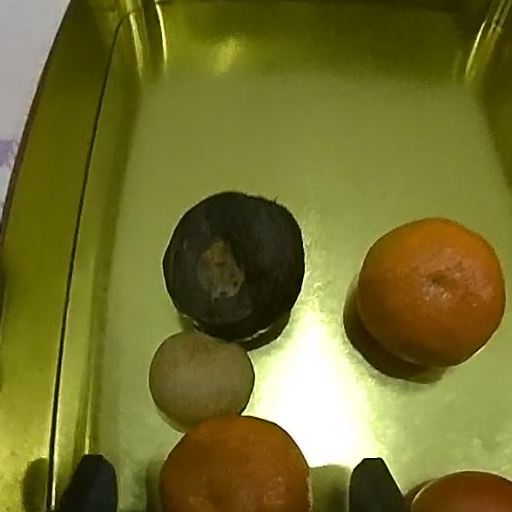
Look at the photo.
To bring the orange at x=433, y=300 to the horizontal middle of the image, push it to the left.
Which way the orange at x=433, y=300 moves to reach the dark wrinkled fruit at x=234, y=258, left or right in the image: left.
